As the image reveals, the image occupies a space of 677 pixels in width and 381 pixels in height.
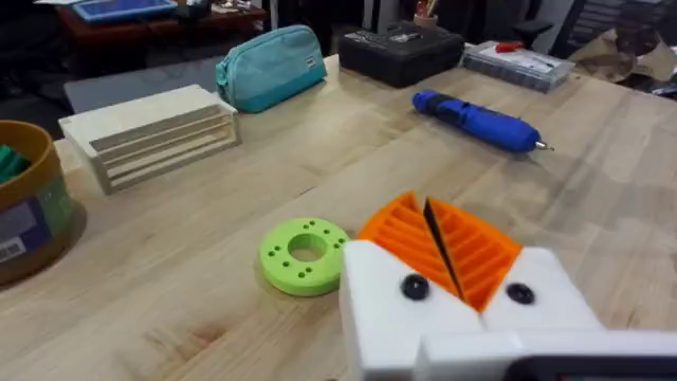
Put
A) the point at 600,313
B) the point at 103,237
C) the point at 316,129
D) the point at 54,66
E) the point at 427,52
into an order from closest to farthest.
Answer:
the point at 600,313 → the point at 103,237 → the point at 316,129 → the point at 427,52 → the point at 54,66

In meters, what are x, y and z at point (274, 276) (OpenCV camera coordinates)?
(-0.054, 0.073, 0.340)

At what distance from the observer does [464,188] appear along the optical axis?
19.28 inches

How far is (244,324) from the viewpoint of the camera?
1.053 feet

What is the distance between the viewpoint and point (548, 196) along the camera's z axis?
1.598ft

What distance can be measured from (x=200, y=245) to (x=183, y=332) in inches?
3.91

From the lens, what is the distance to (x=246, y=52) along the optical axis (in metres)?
0.60

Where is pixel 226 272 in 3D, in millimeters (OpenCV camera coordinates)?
(-102, 73, 362)

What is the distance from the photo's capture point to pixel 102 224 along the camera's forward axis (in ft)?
1.32

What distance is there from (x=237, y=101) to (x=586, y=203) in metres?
0.51

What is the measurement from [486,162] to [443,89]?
0.26m

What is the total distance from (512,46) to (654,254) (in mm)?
578

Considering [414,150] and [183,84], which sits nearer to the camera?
[414,150]

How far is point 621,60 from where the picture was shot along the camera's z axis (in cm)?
133.5

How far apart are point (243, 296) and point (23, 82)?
2603 mm

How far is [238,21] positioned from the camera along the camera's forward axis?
1.46 metres

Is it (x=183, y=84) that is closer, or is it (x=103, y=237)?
(x=103, y=237)

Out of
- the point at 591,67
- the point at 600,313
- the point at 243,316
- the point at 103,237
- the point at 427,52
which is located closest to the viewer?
the point at 243,316

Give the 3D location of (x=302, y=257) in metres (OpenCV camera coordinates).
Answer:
(-0.033, 0.062, 0.379)

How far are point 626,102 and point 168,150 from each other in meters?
0.82

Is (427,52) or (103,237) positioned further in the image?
(427,52)

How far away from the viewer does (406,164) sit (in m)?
0.53

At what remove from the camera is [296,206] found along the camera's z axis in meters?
0.44
